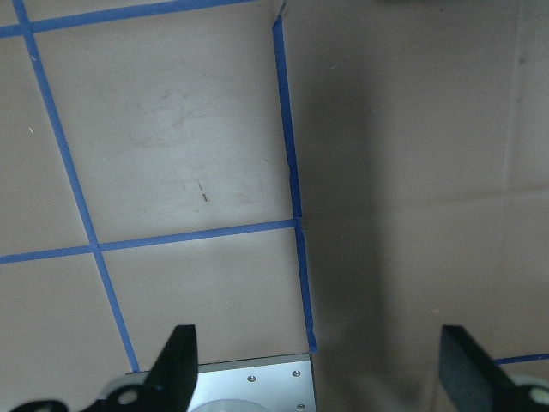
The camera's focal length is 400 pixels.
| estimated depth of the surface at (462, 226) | 468 mm. |
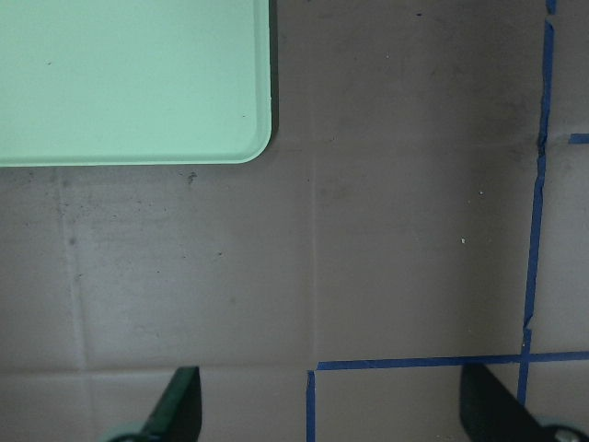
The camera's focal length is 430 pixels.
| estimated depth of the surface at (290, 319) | 454 mm. |
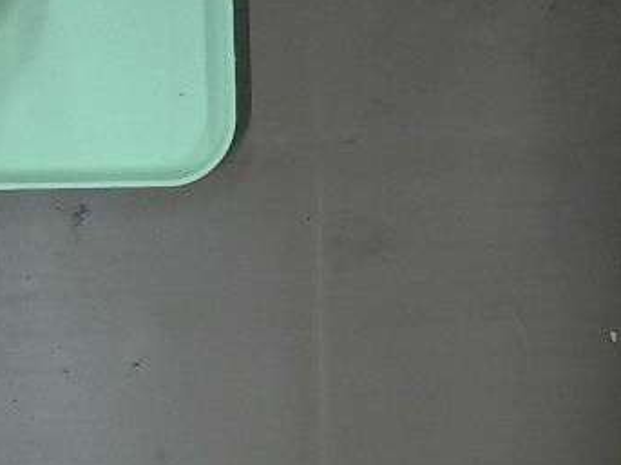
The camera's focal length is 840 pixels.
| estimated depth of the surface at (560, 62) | 433 mm. |
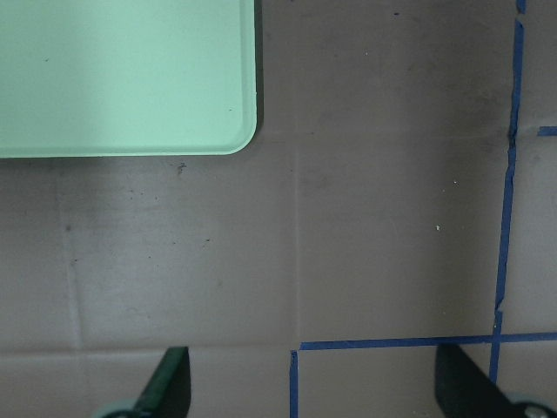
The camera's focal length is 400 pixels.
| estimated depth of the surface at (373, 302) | 458 mm. |
